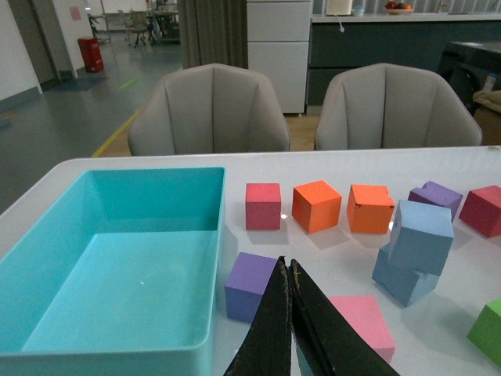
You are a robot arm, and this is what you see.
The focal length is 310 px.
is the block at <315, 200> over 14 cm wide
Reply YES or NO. NO
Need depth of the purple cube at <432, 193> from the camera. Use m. 0.515 m.
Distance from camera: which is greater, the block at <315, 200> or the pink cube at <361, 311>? The block is the more distant one.
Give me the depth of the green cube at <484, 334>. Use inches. 13.4 in or so.
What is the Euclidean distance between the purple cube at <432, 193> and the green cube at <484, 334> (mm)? roughly 237 mm
